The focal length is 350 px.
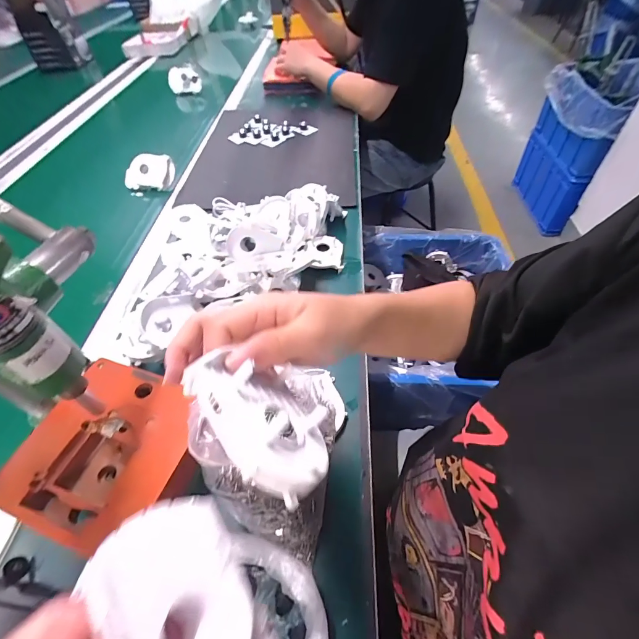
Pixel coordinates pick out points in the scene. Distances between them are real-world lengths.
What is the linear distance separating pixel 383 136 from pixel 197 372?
1045mm

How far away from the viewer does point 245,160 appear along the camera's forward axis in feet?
2.755

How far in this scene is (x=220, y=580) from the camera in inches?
7.47

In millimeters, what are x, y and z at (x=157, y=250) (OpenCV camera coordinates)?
(-266, -113, 567)

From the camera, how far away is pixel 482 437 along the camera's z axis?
0.226 m

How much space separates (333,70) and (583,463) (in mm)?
1044

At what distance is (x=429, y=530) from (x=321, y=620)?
11.0cm

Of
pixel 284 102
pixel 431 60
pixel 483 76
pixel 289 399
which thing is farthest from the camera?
pixel 483 76

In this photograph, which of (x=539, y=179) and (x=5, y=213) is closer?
(x=5, y=213)

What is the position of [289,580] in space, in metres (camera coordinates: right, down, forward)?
(-0.025, 0.214, 0.287)

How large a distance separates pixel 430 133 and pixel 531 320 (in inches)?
37.04

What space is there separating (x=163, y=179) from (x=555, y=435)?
76.7 centimetres

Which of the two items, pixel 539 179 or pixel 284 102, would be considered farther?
pixel 539 179

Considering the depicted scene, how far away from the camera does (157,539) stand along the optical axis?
184 mm

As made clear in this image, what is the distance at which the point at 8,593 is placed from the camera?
295 millimetres

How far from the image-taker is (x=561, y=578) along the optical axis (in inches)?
6.63

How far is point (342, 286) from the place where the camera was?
0.546 metres

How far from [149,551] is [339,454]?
0.229m

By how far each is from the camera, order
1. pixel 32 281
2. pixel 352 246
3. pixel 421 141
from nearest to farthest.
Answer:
pixel 32 281, pixel 352 246, pixel 421 141

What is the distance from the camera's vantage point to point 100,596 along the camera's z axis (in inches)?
6.10

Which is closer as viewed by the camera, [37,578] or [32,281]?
[32,281]

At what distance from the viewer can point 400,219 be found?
1.623 metres

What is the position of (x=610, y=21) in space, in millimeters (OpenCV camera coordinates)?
(1417, -1452, 1661)
